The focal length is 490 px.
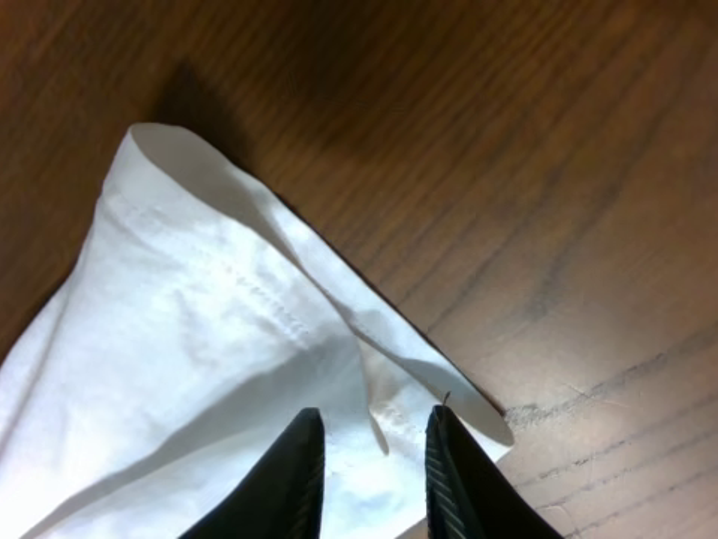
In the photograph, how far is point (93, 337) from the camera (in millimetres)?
167

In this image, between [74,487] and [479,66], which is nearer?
[479,66]

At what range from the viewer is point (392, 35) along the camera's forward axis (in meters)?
0.147

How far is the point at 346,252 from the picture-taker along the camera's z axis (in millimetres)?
168

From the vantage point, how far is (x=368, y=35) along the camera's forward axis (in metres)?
0.148

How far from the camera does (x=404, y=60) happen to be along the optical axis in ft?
0.488

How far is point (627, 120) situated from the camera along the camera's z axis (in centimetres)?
14.4

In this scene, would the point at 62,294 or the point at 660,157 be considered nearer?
the point at 660,157

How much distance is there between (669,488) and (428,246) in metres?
0.129

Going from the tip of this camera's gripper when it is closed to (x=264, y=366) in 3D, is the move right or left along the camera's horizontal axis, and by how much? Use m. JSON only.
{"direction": "left", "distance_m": 0.037}

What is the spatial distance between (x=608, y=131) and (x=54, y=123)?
0.603 ft

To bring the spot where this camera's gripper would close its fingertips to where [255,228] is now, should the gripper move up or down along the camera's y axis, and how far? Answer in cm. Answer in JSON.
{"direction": "up", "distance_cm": 4.8}

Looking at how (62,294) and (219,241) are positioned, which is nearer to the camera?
(219,241)

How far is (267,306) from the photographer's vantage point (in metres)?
0.168

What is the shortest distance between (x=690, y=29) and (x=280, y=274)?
144 millimetres

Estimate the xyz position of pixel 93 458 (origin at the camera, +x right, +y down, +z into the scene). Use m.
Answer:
(-0.097, 0.069, 0.179)

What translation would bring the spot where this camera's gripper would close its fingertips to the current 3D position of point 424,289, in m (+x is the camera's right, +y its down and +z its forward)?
(0.020, -0.027, 0.073)

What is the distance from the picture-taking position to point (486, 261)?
0.532 feet

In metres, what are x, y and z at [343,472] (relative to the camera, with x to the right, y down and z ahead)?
(-0.006, 0.078, 0.187)

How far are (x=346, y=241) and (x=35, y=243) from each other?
0.118m

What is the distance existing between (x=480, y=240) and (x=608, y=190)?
4.2 centimetres

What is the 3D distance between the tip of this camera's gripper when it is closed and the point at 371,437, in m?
0.092

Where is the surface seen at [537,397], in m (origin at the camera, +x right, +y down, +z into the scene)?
(0.065, 0.046, 0.173)

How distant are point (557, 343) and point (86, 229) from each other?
174mm

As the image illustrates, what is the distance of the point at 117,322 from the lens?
0.166m
